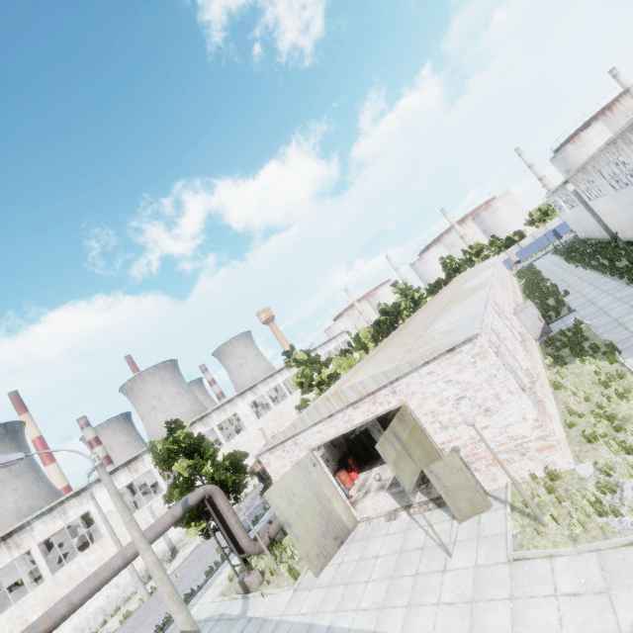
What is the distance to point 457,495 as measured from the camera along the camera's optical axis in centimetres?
1045

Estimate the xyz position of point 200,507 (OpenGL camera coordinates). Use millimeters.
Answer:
(-6282, -10346, -17109)

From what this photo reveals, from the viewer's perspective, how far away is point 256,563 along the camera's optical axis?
57.2 feet

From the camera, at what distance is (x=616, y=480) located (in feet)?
27.3

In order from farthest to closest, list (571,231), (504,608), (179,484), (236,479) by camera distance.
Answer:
(571,231) > (236,479) > (179,484) > (504,608)

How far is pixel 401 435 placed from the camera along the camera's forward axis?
1098 cm

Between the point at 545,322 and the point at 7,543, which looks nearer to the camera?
the point at 545,322

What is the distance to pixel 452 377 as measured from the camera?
10969mm

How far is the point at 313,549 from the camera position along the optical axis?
1314cm

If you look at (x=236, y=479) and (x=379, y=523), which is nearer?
(x=379, y=523)

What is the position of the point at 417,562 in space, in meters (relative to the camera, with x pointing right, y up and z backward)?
(3.29, -7.98, -10.28)

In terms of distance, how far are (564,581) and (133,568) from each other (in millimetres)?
28447

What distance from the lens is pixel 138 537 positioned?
1069cm

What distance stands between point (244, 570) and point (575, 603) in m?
14.1

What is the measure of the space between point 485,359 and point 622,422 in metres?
4.77

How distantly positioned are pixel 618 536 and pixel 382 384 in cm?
698

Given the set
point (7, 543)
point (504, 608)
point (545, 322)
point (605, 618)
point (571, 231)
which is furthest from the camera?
point (571, 231)

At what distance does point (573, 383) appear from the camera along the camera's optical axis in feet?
45.2

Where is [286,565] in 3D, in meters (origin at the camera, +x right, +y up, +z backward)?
(-1.40, -11.56, -14.70)

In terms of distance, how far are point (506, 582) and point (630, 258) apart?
27.0 metres

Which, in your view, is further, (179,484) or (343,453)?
(343,453)

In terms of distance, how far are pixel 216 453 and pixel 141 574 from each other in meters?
19.1

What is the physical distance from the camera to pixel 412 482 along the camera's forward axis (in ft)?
33.2
